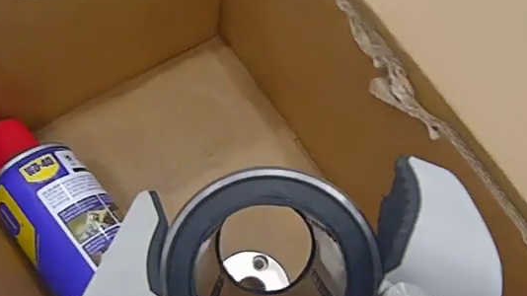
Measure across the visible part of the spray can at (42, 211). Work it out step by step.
Real size ~ 6.3 cm
Edges: (9, 235), (94, 175)
Size in the image = sqrt((94 - 9)**2 + (235 - 175)**2) = 104 px
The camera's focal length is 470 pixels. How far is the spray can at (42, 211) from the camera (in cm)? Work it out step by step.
Depth = focal length * real size / size in the image = 470 * 6.3 / 104 = 28.5 cm
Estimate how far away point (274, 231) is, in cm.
36.5
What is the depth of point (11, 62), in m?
0.282
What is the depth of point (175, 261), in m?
0.106
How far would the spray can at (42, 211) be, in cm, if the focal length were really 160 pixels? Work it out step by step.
Depth = focal length * real size / size in the image = 160 * 6.3 / 104 = 9.7 cm
